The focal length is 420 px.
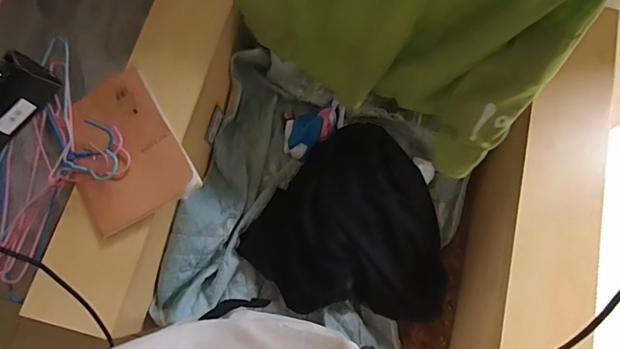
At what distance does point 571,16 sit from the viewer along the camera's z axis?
335mm

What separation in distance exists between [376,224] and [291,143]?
0.839ft

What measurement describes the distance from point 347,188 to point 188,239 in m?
0.308

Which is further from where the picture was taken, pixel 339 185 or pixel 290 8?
pixel 339 185

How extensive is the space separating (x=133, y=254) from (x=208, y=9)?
18.35 inches

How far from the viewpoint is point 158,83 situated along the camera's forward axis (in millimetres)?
755

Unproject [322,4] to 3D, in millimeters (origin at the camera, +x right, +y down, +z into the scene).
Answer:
(13, -177, 440)

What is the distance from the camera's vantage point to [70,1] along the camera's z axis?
31.23 inches

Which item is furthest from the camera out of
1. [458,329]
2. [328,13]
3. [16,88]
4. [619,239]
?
[458,329]

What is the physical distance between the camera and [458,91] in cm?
48.2

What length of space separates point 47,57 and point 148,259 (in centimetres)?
40.4

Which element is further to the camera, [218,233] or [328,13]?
[218,233]

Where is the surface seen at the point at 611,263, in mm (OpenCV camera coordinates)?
(491, 145, 689)

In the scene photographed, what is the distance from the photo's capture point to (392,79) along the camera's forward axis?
1.760 feet

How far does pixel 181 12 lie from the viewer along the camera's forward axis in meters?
0.802

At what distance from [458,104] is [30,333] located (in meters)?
0.745

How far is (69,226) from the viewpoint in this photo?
69.1 cm

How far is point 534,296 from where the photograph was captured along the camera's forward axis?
26.76 inches

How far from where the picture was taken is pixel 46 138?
736mm

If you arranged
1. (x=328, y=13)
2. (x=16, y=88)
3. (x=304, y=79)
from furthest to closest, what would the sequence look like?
(x=304, y=79), (x=328, y=13), (x=16, y=88)

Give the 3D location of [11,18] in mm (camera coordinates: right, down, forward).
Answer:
(-546, -286, 772)

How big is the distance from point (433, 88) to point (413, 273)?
16.28 inches

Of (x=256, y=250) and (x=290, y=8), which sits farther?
(x=256, y=250)
